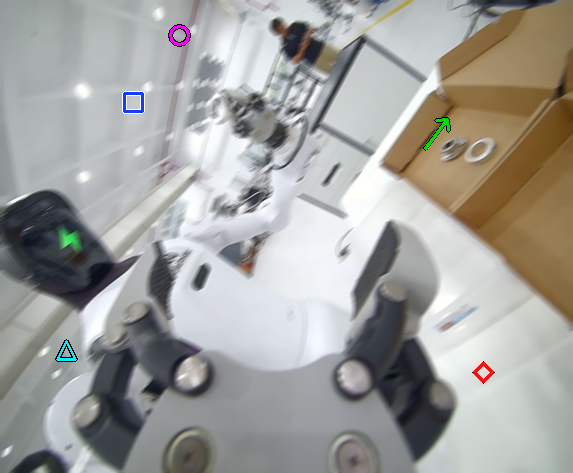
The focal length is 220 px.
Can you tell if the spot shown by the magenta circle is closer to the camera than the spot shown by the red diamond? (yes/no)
No

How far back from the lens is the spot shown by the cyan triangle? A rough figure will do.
Close to 4.4 m.

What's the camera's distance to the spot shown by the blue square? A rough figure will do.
That's 4.9 m.

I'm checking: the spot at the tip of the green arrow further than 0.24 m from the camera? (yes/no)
Yes

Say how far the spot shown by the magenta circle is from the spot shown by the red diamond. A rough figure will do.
~7.9 m

